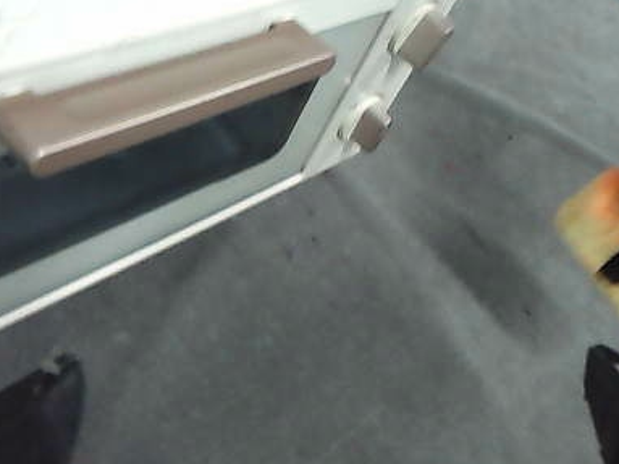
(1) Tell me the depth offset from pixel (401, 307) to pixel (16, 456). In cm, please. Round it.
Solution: -38
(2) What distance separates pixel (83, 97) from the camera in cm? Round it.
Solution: 24
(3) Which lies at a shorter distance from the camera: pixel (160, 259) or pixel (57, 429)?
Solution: pixel (57, 429)
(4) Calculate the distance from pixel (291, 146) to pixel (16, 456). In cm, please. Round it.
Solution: 34
